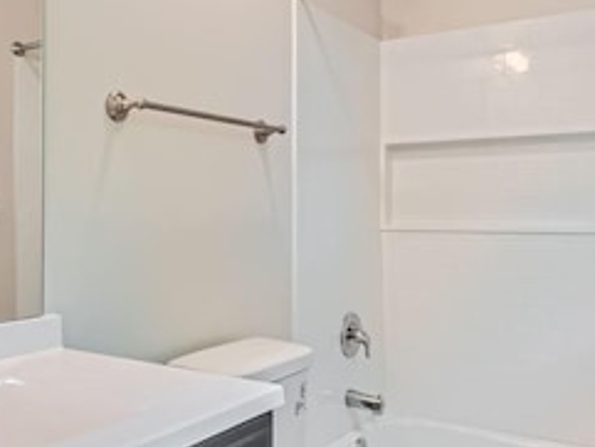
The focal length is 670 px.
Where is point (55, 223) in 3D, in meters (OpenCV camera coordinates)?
(-0.51, 0.00, 1.38)

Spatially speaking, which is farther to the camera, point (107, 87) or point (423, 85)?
point (423, 85)

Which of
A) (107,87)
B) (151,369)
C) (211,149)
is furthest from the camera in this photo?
(211,149)

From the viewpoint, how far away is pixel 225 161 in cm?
190

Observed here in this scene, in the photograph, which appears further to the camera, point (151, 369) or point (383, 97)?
point (383, 97)

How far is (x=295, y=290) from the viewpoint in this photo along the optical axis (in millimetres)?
2193

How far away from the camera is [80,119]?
4.70 ft

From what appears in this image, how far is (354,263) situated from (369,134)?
52 centimetres

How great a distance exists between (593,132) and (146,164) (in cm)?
162

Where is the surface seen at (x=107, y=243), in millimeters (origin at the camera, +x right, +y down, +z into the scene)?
(-439, 45, 1507)

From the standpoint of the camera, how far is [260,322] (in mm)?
2037

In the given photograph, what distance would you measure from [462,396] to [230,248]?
1.25m

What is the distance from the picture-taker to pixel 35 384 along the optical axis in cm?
108

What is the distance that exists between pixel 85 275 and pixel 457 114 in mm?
1694

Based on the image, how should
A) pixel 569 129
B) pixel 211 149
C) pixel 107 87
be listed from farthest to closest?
pixel 569 129
pixel 211 149
pixel 107 87

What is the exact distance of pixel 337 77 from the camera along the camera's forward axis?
2445mm

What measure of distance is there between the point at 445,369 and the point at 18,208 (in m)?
1.88

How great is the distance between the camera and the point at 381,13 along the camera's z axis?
282cm

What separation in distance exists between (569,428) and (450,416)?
1.36ft

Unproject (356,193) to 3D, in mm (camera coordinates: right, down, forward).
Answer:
(215, -114, 2617)

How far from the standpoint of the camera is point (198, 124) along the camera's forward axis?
179 centimetres

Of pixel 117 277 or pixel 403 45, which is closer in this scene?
pixel 117 277

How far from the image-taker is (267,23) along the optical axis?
2073 mm
